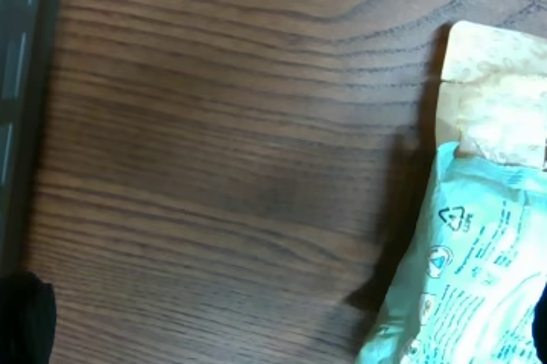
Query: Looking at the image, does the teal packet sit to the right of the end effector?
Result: Yes
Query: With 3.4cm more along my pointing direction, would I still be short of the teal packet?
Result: Yes
